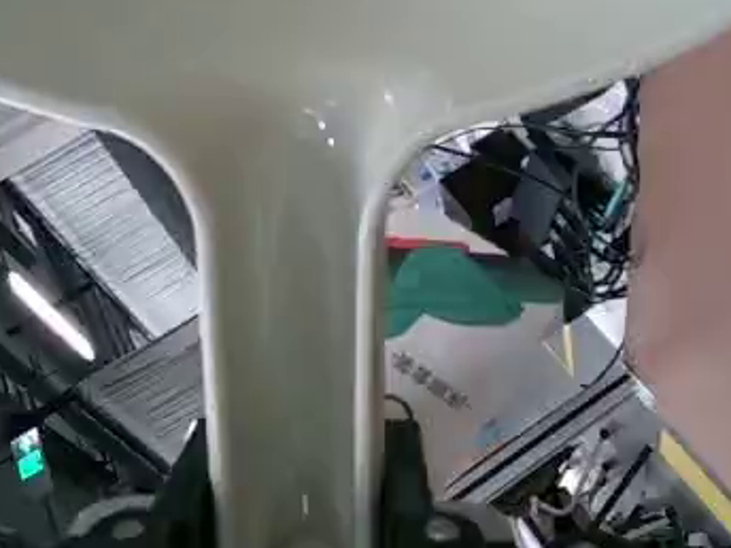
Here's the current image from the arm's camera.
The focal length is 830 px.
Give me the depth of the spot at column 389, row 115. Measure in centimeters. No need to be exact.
14 cm
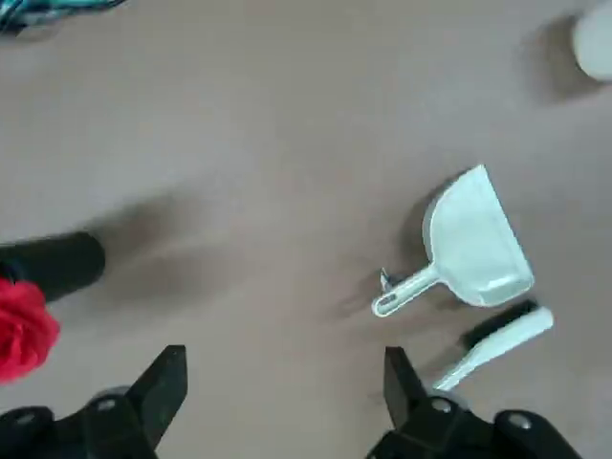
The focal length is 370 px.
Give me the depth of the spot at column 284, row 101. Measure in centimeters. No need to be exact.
62 cm
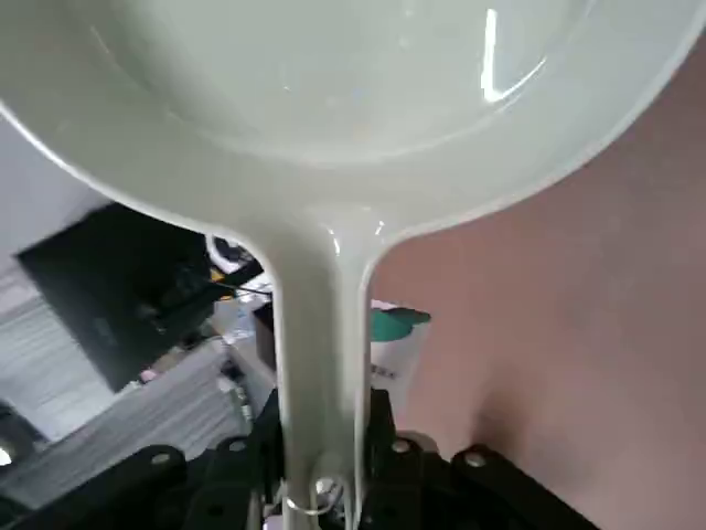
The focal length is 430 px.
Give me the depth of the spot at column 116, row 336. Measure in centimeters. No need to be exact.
80 cm
